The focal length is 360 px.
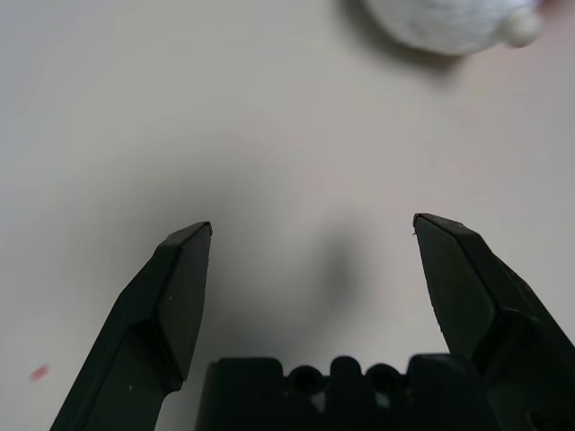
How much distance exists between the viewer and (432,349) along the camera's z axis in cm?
18.9

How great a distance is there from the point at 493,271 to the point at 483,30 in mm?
196

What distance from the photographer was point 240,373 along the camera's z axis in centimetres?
6.7

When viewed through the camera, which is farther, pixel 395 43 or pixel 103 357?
pixel 395 43

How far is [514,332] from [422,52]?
0.21 m

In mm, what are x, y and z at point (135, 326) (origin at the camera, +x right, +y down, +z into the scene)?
(-34, 24, 78)

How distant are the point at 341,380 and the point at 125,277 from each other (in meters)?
0.15

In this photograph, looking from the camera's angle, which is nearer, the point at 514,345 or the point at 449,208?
the point at 514,345

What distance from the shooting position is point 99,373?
0.222ft

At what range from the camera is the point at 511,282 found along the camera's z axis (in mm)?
83

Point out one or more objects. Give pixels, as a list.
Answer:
- charm (450, 21)

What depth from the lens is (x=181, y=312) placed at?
0.310 feet

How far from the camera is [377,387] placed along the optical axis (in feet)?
0.21

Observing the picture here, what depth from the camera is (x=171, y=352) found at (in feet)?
0.28

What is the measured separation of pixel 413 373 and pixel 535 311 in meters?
0.03

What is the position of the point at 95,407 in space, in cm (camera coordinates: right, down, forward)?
(-3.5, 3.4, 6.3)

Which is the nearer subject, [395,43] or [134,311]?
[134,311]

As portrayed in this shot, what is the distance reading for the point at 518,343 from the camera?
76mm
